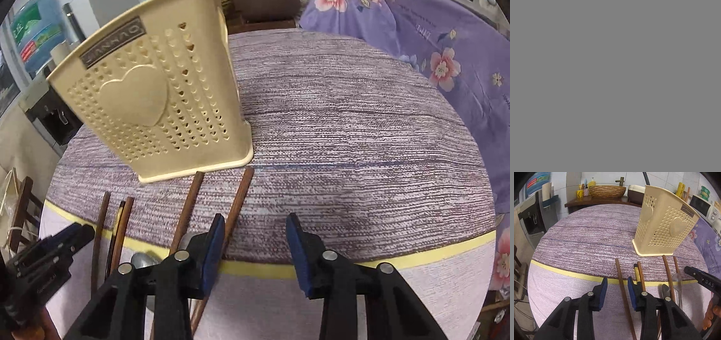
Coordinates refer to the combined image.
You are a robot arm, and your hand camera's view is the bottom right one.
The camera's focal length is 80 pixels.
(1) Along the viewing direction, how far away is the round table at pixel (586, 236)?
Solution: 0.206 m
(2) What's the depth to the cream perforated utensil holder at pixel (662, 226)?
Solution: 0.119 m
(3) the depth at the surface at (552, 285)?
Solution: 0.113 m
